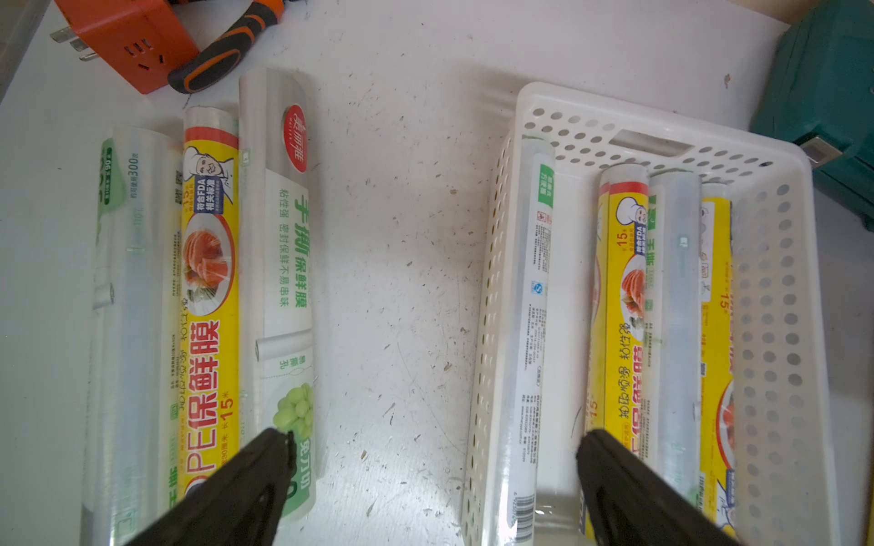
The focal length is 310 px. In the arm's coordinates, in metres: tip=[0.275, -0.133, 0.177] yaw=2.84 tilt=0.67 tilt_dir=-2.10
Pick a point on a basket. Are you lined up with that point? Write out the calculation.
Basket: pixel (602, 131)
Spot straight below the gripper: (399, 371)
Gap right in the picture ≈ 0.154 m
Gap up in the picture ≈ 0.181 m
Picture right, in the arm's axes = (cos(yaw), sin(yaw)) = (cos(2.84), sin(2.84)) = (-0.955, 0.297)
Picture up, in the arm's axes = (-sin(yaw), cos(yaw)) = (-0.297, -0.955)
Move = gap right × picture right + gap up × picture up = 0.154 × (-0.955, 0.297) + 0.181 × (-0.297, -0.955) = (-0.201, -0.127) m
New position = tip + move = (0.275, -0.133) + (-0.201, -0.127) = (0.074, -0.260) m
Distance to move = √((-0.201)² + (-0.127)²) = 0.238 m
Lined up (within 0.02 m)? 0.238 ≥ 0.02, so no
